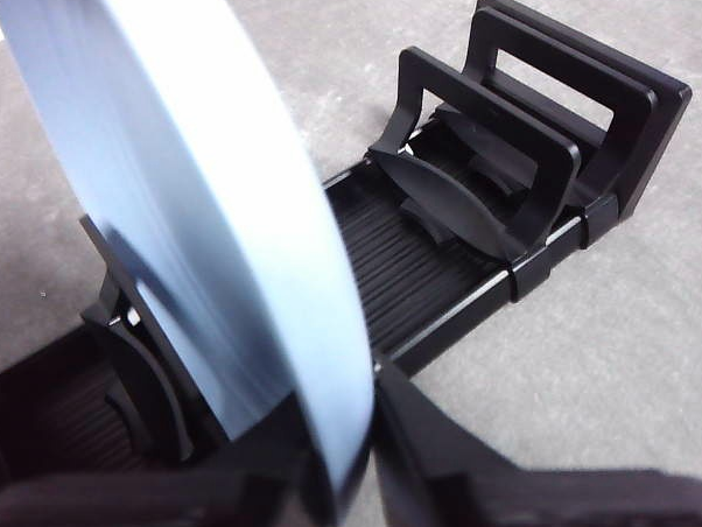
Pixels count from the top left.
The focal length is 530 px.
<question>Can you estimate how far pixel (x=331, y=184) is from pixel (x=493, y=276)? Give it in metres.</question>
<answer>0.102 m.</answer>
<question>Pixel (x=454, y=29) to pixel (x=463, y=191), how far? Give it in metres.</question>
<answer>0.192 m.</answer>
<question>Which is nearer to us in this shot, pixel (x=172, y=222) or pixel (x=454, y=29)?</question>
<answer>Pixel (x=172, y=222).</answer>
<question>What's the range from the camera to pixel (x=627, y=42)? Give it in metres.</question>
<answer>0.370 m.</answer>
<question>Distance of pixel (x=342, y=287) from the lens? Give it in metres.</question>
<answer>0.084 m.</answer>
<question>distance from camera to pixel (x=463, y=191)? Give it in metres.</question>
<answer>0.266 m.</answer>
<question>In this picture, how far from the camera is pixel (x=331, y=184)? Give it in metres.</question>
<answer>0.288 m.</answer>
